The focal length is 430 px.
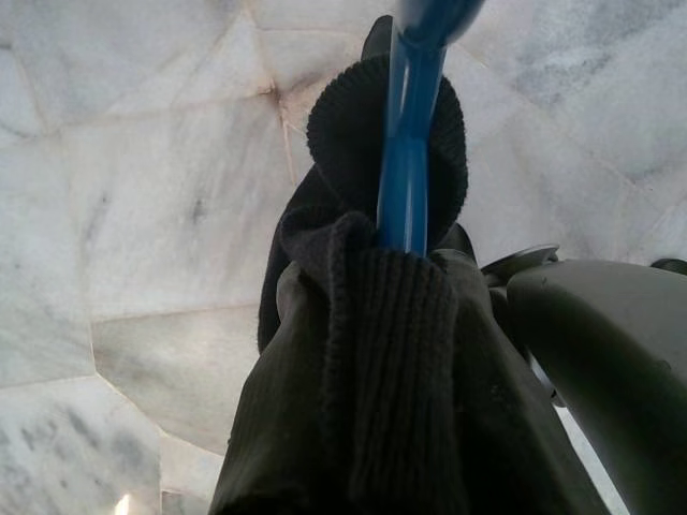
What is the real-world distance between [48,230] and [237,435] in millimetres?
786

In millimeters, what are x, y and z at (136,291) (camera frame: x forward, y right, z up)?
(686, -329, -49)

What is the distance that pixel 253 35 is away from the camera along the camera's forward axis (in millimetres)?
628

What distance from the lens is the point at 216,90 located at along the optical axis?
2.115ft

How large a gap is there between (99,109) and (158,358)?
0.41 m

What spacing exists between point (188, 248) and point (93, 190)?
0.616 feet

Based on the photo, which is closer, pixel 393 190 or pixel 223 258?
pixel 393 190

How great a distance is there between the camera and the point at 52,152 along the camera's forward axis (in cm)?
69.9

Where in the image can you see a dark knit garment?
(377, 365)

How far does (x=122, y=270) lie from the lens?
68.8 cm

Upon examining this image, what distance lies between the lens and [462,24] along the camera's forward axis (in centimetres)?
6.7

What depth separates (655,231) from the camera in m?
0.58

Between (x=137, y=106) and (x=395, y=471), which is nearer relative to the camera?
(x=395, y=471)

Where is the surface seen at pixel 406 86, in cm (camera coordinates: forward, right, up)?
(7.3, 1.1, 3.0)

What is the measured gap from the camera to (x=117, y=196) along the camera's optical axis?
0.68m

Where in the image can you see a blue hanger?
[408, 160]

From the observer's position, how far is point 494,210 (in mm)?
606

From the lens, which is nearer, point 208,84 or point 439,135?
point 439,135

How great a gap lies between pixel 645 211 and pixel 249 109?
578 mm
